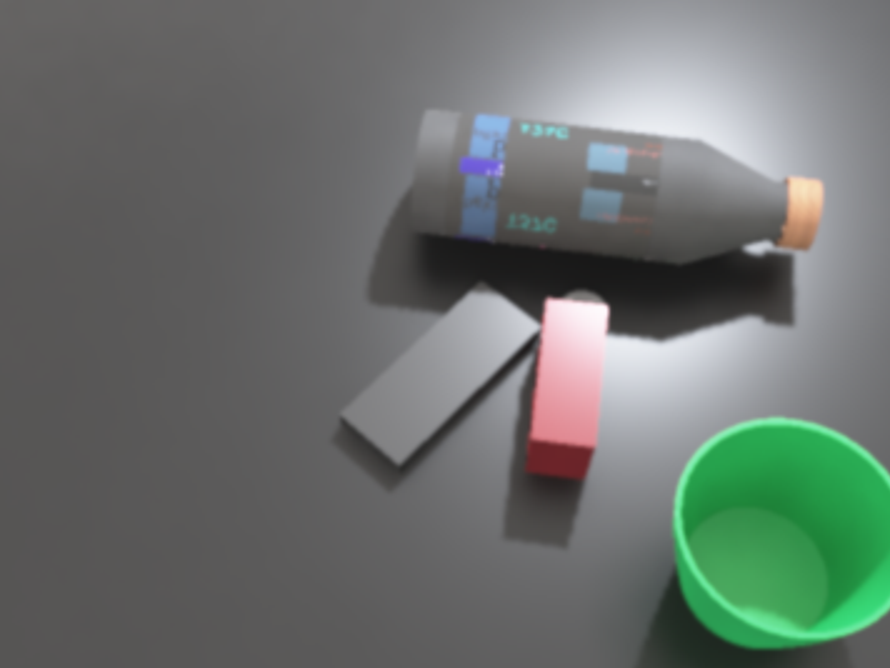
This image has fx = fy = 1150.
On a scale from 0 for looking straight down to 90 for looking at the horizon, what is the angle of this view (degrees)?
approximately 31°
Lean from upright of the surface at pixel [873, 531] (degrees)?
approximately 11°
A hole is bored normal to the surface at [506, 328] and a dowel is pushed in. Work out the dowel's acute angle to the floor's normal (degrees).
approximately 0°
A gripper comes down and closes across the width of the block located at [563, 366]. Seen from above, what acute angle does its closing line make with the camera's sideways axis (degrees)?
approximately 7°
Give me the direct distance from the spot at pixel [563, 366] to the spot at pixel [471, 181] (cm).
approximately 9.0 centimeters
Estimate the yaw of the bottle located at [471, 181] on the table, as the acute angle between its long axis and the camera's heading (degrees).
approximately 83°
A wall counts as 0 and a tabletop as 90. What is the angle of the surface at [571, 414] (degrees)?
approximately 90°
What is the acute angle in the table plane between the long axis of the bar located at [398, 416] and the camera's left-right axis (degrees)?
approximately 48°
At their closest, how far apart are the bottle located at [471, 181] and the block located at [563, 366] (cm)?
approximately 3.4 centimeters
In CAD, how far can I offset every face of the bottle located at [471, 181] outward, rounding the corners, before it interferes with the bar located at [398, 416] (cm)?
approximately 1.9 centimeters
